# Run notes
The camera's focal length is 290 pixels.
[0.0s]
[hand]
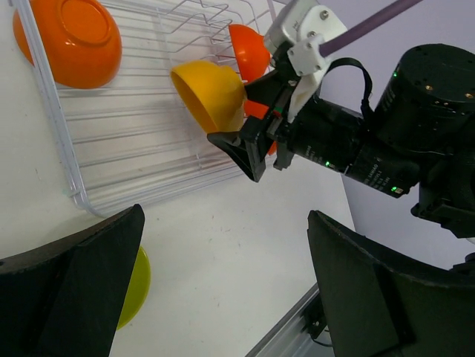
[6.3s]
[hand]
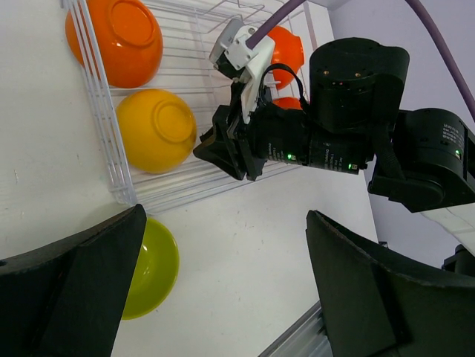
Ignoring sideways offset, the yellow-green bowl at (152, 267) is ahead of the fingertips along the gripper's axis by 7 cm.
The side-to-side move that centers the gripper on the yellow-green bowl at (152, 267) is 11 cm to the left.
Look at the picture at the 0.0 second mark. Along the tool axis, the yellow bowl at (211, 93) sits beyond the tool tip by 18 cm.
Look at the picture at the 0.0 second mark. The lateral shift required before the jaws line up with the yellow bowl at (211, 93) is 2 cm to the left.
